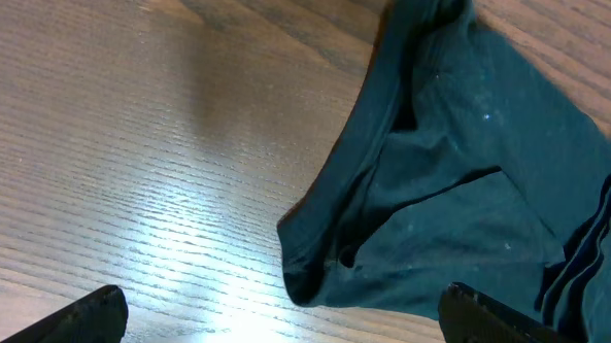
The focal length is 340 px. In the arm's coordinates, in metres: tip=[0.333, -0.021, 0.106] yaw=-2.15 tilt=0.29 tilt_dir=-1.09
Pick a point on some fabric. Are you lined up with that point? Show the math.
Fabric: at (451, 198)
Where the gripper would land: (254, 200)
Offset right in the picture ≈ 0.133 m
Offset up in the picture ≈ 0.000 m
Picture right, in the arm's axes = (cos(yaw), sin(yaw)) = (cos(-2.15), sin(-2.15)) = (-0.547, -0.837)
Picture up, in the arm's axes = (-sin(yaw), cos(yaw)) = (0.837, -0.547)
Move = offset right × picture right + offset up × picture up = 0.133 × (-0.547, -0.837) + 0.000 × (0.837, -0.547) = (-0.073, -0.111) m
Goal = tip + move = (0.333, -0.021) + (-0.073, -0.111) = (0.260, -0.132) m
Length of the move = √((-0.073)² + (-0.111)²) = 0.133 m
Lined up (within 0.02 m)? 0.133 ≥ 0.02, so no
